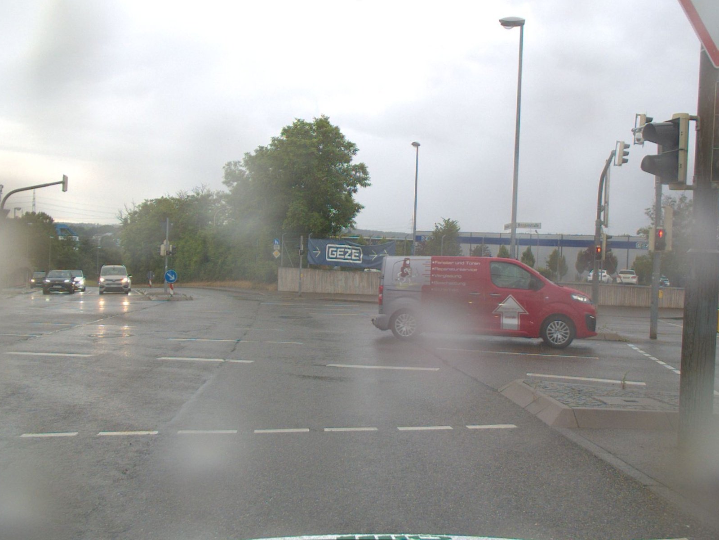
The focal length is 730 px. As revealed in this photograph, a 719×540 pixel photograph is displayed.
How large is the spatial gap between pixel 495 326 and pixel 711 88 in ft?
32.2

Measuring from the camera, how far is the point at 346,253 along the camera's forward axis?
4317cm

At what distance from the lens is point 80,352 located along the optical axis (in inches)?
516

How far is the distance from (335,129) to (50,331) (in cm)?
3278

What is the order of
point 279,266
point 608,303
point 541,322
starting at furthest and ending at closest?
point 279,266 → point 608,303 → point 541,322

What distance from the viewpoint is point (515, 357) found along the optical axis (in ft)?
42.5

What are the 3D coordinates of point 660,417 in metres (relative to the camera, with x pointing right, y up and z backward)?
(3.09, -1.45, -7.48)

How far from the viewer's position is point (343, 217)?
49.8 metres

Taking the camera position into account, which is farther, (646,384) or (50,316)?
(50,316)

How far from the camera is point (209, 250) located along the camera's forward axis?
259ft

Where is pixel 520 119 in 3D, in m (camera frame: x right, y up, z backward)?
(4.39, 3.92, -19.81)

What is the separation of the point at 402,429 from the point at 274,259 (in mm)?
46432

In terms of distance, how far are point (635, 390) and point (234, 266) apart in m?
58.7

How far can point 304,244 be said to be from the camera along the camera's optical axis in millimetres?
49803

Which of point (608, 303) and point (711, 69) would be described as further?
point (608, 303)

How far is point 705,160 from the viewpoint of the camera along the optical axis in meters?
6.35

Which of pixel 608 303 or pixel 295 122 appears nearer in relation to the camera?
pixel 608 303

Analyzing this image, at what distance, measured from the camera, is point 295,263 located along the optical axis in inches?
1925

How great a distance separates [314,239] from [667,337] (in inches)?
1121

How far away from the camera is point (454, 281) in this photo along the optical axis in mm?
15971

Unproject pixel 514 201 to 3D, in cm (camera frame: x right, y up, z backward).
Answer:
(424, 179, -1988)

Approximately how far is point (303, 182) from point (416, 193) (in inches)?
651

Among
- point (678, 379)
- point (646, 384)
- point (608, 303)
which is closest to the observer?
point (646, 384)
